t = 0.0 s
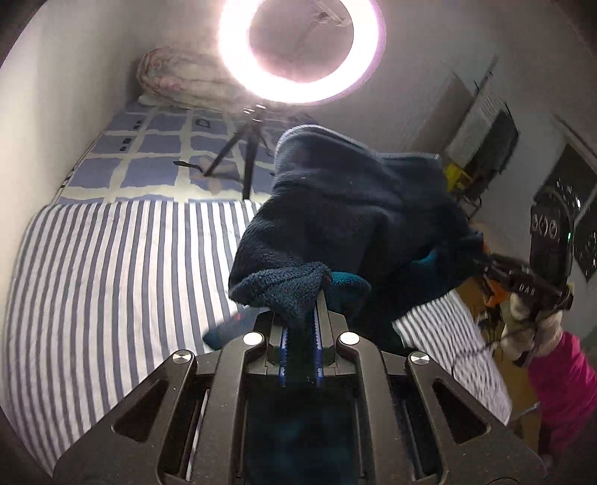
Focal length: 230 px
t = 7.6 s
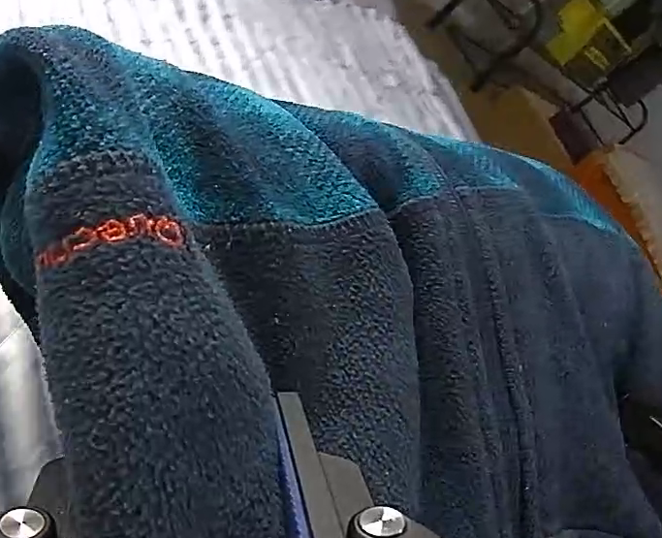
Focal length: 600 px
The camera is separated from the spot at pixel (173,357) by 8.6 centimeters.
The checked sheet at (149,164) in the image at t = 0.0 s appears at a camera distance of 40.0 centimeters.
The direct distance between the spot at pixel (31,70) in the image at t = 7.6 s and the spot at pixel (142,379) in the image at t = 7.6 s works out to 6.5 centimeters.
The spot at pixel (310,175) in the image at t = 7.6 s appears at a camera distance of 14.8 centimeters.
